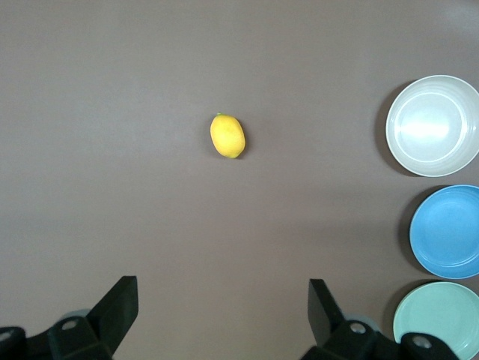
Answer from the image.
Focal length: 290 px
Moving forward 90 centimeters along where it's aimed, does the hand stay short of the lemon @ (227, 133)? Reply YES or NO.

NO

